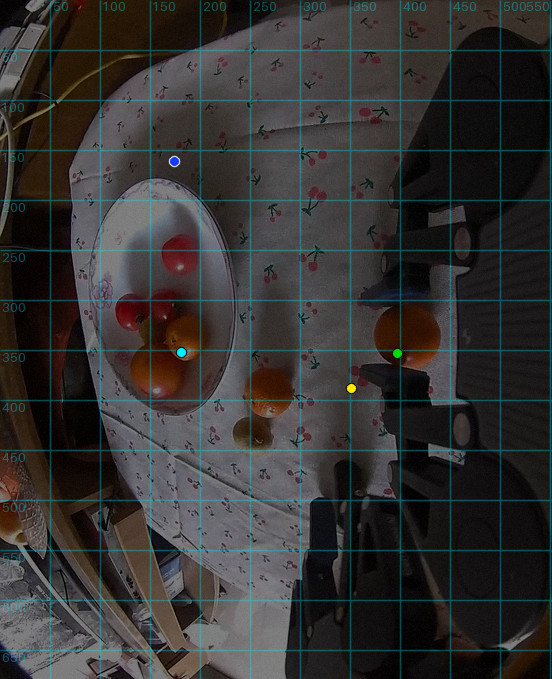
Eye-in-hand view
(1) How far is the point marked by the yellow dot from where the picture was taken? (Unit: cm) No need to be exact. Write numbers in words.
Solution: nineteen centimetres
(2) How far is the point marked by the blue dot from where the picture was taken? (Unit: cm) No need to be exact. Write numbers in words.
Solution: twenty-two centimetres
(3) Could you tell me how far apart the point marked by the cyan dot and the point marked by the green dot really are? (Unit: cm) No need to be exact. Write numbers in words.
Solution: fifteen centimetres
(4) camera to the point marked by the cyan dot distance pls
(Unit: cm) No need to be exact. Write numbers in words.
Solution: twenty-one centimetres
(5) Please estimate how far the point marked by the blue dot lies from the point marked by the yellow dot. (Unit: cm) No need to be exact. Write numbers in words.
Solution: twenty-two centimetres
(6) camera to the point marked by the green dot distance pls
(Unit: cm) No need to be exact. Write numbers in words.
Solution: thirteen centimetres
